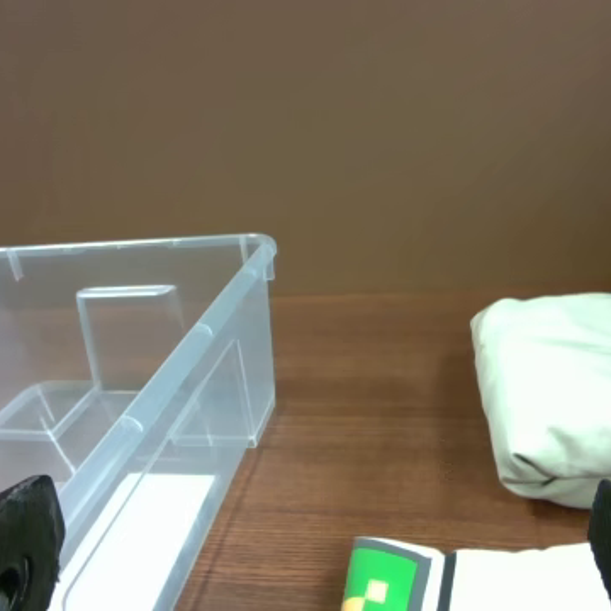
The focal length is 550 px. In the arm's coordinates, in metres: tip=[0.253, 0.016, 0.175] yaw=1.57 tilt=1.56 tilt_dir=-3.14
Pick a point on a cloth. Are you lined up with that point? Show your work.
Cloth: at (610, 408)
Spot straight below the gripper: below the image
Offset right in the image ≈ 0.137 m
Offset up in the image ≈ 0.183 m
Image right, in the arm's axes = (cos(yaw), sin(yaw)) = (cos(1.57), sin(1.57)) = (0.001, 1.000)
Image up, in the arm's axes = (-sin(yaw), cos(yaw)) = (-1.000, 0.001)
Move = offset right × image right + offset up × image up = 0.137 × (0.001, 1.000) + 0.183 × (-1.000, 0.001) = (-0.183, 0.137) m
Goal = tip + move = (0.253, 0.016) + (-0.183, 0.137) = (0.070, 0.153) m
Length of the move = √((-0.183)² + 0.137²) = 0.229 m
Lined up (within 0.02 m)? 0.229 ≥ 0.02, so no
